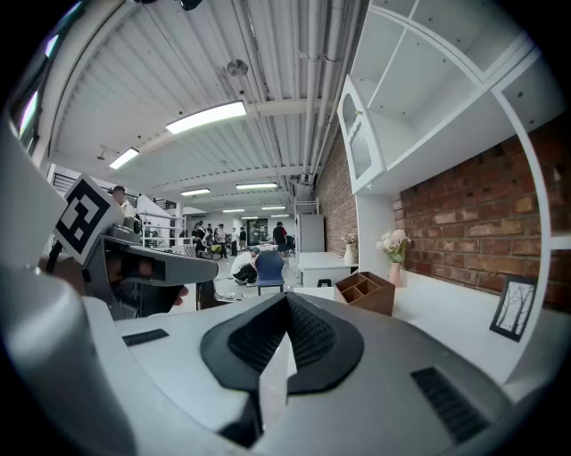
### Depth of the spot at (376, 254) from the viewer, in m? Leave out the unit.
0.661

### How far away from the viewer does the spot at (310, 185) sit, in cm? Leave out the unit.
381.0

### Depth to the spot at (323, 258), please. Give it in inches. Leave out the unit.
67.9

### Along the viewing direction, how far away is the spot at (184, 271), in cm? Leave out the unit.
11.5

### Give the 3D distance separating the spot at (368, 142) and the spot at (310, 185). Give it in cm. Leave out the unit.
346.5

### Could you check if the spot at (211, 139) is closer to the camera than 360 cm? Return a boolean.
True

